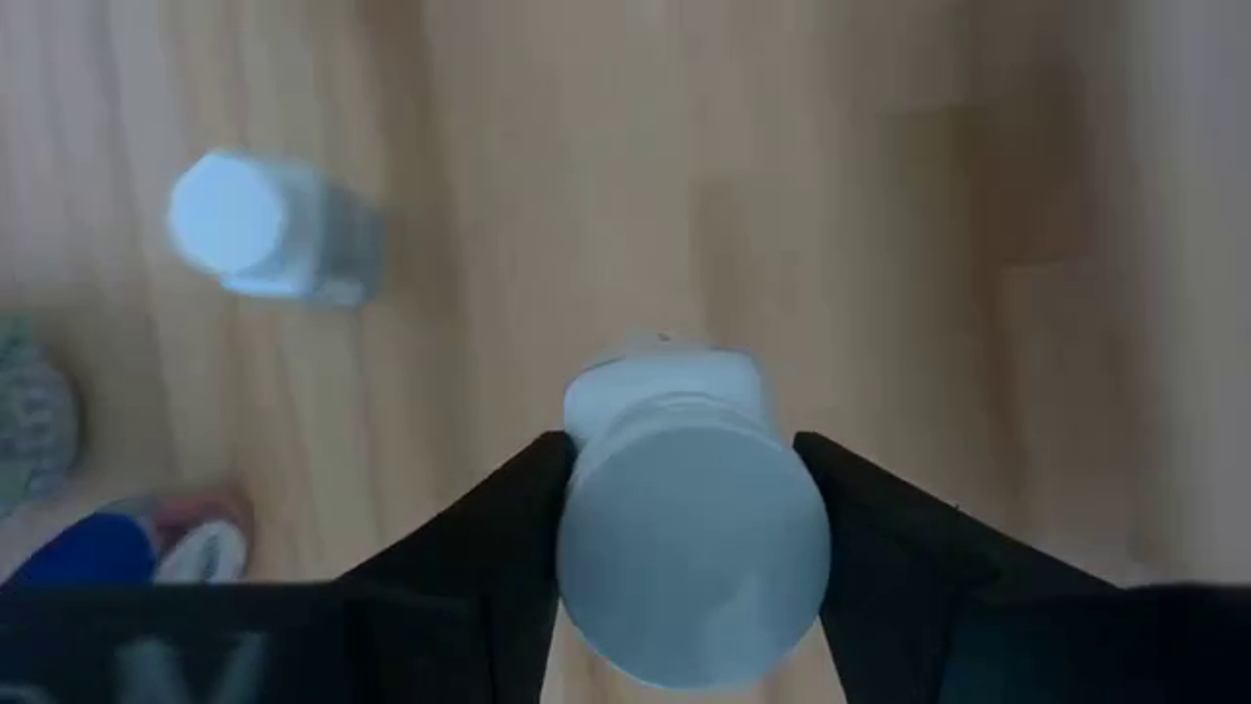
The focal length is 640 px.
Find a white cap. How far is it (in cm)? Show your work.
Pixel: (227, 216)
Opposite edges: (181, 254), (276, 175)
Apparent size = √((276 - 181)² + (254 - 175)²) = 124 px
True size ≈ 4.0 cm
Depth = focal length × true size / apparent size = 640 × 4.0 / 124 = 20.6 cm
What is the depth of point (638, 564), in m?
0.090
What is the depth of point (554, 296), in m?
0.295
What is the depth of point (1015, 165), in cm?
30.1
